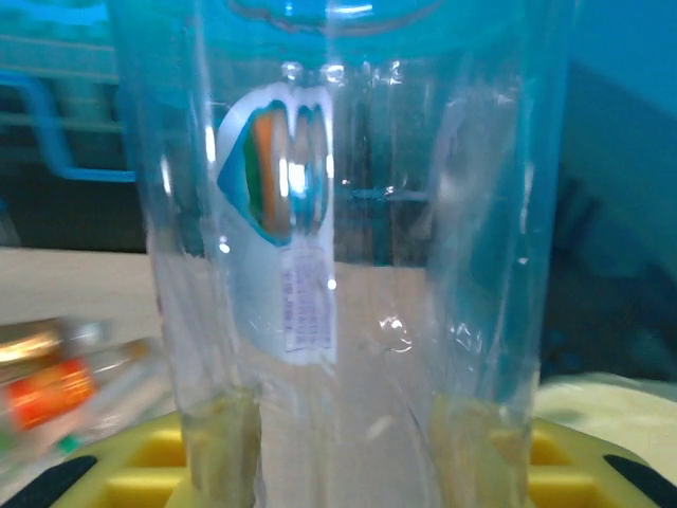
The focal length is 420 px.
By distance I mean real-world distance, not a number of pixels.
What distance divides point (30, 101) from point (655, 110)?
74.6cm

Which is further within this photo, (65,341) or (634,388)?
(65,341)

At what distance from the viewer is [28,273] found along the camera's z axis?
2.161 feet

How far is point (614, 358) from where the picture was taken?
0.432 m

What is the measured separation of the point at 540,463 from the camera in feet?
0.233

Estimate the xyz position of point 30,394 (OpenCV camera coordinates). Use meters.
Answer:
(-0.342, 0.150, 0.451)

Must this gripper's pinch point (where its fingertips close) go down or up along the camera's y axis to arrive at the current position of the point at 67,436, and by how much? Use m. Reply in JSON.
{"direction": "down", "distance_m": 0.158}

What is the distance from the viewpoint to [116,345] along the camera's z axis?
1.906ft

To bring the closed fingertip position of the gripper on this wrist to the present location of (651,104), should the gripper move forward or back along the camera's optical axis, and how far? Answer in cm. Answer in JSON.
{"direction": "forward", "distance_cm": 30.4}

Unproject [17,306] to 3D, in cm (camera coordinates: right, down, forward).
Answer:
(-48.0, 7.1, 60.9)

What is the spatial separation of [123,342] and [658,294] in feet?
2.117

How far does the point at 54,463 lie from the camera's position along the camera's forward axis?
418 mm

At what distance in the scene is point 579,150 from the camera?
1.614 feet

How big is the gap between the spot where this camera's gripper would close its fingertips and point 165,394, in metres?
0.511

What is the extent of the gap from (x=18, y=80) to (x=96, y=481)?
2.216 ft

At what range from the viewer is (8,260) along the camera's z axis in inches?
26.48

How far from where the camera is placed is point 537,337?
0.547 metres

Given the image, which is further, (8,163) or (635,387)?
(8,163)

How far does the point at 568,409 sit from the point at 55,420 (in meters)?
0.534

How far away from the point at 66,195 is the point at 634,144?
76.9 centimetres

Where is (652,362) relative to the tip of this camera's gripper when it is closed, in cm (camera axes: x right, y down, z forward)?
(29.4, 6.4, 29.5)

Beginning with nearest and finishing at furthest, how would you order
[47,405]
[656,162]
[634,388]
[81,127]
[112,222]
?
[634,388] < [656,162] < [47,405] < [81,127] < [112,222]

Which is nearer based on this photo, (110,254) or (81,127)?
(81,127)

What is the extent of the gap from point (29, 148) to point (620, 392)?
756mm

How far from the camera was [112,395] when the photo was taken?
47.7cm

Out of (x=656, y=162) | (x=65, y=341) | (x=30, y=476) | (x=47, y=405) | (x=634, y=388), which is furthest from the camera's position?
(x=65, y=341)

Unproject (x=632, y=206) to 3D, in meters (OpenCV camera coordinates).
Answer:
(0.296, -0.052, 0.415)
